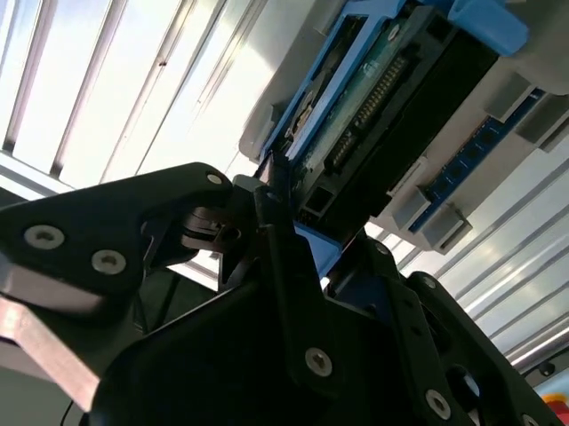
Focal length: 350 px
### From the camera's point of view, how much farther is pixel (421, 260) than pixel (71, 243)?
280 millimeters

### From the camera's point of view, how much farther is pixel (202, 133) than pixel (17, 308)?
223 millimeters

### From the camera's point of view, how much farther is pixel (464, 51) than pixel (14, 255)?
35 millimeters

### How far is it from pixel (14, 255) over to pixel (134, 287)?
21 millimeters

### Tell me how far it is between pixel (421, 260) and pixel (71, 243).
336 millimeters

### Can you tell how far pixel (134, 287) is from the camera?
69 millimeters

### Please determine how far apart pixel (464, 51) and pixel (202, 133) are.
223 millimeters

